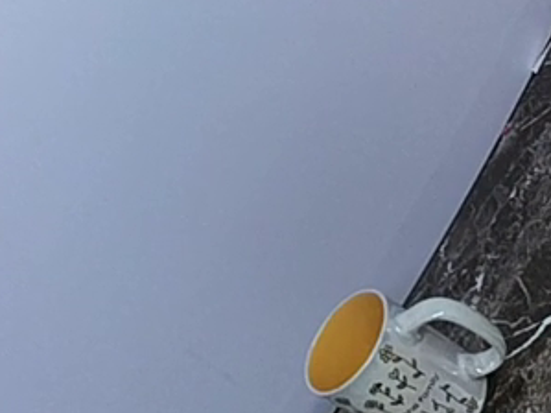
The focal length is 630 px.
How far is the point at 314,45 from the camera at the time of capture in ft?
2.052

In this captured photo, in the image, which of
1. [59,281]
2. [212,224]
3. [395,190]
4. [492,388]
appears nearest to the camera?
[492,388]

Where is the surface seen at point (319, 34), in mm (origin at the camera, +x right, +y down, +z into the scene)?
(45, -175, 626)

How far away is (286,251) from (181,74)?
20.1cm

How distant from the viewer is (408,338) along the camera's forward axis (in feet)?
1.391

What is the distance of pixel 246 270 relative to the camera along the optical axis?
61.7cm

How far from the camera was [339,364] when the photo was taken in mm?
467

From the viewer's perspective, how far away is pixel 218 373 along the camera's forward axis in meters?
0.614

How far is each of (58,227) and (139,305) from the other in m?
0.105

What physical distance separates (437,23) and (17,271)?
1.671ft

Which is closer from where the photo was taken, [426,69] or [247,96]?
[247,96]

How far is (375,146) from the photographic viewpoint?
25.67 inches

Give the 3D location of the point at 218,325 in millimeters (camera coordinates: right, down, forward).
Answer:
(-56, 116, 612)

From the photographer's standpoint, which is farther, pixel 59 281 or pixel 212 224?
pixel 212 224

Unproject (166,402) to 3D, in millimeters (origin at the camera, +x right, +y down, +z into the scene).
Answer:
(-107, 194, 600)

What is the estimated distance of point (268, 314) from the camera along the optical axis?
62.7 cm

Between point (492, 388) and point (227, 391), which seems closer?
point (492, 388)

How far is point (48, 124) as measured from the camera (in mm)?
553

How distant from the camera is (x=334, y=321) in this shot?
48.5cm

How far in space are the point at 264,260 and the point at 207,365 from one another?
11.9 centimetres

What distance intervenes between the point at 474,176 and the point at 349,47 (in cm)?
20.3

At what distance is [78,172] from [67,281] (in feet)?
0.334

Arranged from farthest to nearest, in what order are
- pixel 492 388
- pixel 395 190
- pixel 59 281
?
pixel 395 190, pixel 59 281, pixel 492 388
